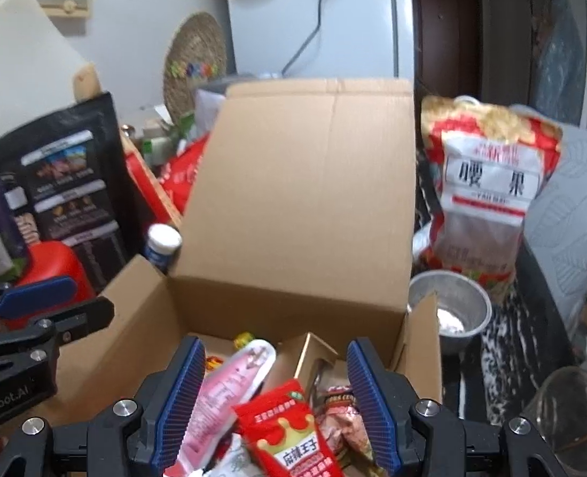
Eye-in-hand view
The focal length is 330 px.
depth of the open cardboard box at pixel (299, 196)
[centimetres]

31.2 centimetres

What is the distance between the camera and the large cashew bag at pixel (492, 190)? [centimetres]

30.5 centimetres

Which of point (119, 187) and the crown at pixel (305, 468) is the camera farther from?

point (119, 187)

Which is closer to where the photo was taken from, the pink-white pouch at pixel (230, 388) or the metal bowl at pixel (454, 308)?

the pink-white pouch

Which one's further back, point (459, 407) or the white fridge at pixel (321, 30)?

the white fridge at pixel (321, 30)

Find the distance between point (140, 125) and the camera. [centimetres]

60.7 centimetres

How far from the camera would you say point (120, 96) is? [centimetres]

56.2 centimetres

